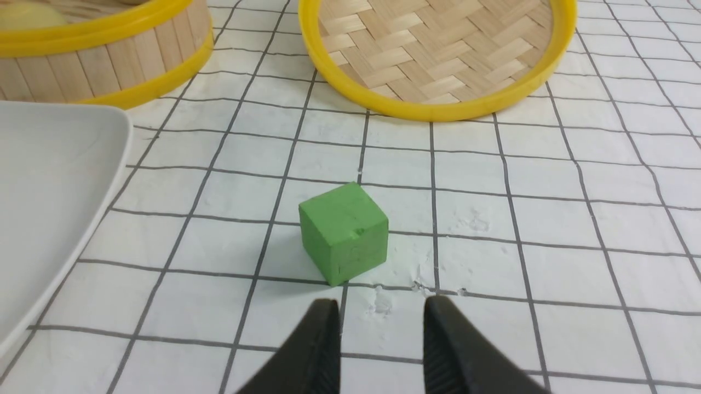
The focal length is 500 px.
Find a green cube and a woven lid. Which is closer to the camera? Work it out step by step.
Green cube: pixel (344, 222), depth ≈ 24.4 cm
Woven lid: pixel (429, 51), depth ≈ 41.2 cm
Compare the depths: 24.4 < 41.2
Closer: green cube
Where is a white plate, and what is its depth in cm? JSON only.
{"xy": [64, 141], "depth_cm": 32.7}
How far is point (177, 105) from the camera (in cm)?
37.6
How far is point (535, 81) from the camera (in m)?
0.38
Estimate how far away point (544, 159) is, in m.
0.34
